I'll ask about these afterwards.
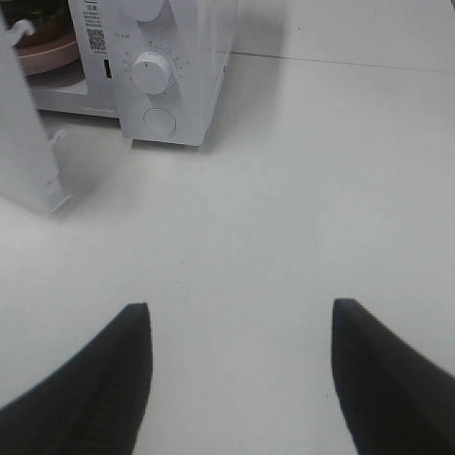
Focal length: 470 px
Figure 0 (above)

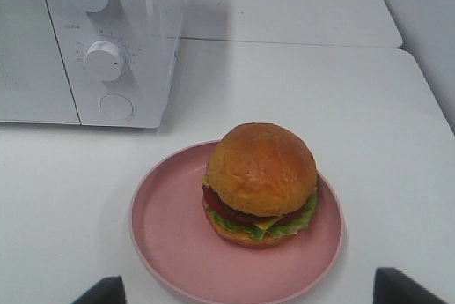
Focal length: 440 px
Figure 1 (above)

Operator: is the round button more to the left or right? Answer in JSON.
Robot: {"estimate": "left"}
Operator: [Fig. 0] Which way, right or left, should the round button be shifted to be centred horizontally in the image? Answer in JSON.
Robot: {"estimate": "right"}
